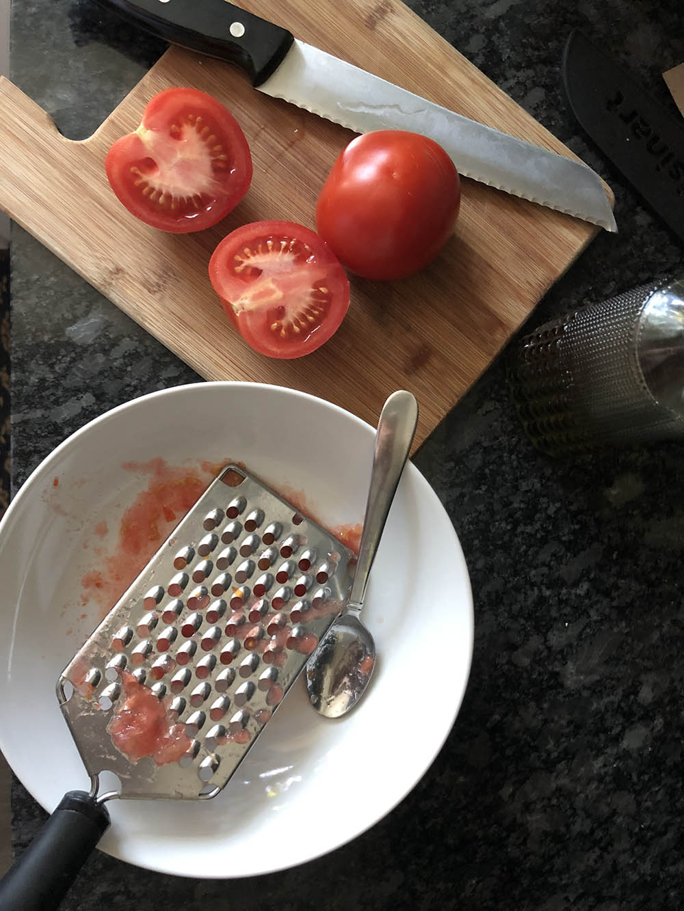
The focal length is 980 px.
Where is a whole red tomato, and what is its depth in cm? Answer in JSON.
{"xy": [388, 204], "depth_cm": 45.4}
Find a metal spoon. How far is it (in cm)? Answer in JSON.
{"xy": [349, 633], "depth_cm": 47.5}
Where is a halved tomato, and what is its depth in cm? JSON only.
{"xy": [182, 163], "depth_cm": 46.5}
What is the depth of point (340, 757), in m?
0.471
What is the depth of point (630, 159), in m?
0.504
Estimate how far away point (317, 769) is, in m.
0.473
